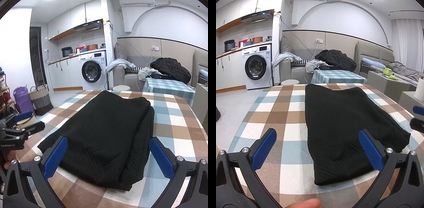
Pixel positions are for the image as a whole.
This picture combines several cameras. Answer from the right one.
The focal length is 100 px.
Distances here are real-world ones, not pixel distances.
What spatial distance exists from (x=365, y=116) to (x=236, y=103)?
176.6cm

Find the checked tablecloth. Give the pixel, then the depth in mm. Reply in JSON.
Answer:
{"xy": [281, 115], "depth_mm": 309}

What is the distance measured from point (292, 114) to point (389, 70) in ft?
3.965

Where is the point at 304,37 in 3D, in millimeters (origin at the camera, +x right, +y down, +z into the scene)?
(-376, -1699, 2116)

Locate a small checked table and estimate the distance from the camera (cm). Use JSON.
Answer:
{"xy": [337, 77], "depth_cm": 122.3}

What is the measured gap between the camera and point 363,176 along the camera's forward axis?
0.468 feet

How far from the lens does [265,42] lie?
1.404m

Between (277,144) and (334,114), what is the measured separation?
0.170 metres

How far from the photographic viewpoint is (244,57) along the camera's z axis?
1.363m

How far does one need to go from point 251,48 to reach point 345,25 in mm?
2628

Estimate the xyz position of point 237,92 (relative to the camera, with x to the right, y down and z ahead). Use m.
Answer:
(-1.768, -0.241, 1.571)

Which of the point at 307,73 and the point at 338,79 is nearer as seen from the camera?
the point at 338,79

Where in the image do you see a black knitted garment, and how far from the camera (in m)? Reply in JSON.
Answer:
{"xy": [345, 125], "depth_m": 0.246}

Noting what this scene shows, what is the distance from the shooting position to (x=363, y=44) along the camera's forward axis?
262.1cm

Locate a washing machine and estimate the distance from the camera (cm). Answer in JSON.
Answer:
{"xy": [257, 67], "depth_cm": 155.8}

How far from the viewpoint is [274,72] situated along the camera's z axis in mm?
1683

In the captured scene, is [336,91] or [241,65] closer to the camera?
[336,91]

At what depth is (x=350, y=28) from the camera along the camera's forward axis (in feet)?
7.503

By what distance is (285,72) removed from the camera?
156.6cm

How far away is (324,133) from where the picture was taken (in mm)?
219

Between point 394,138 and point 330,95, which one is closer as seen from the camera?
point 394,138
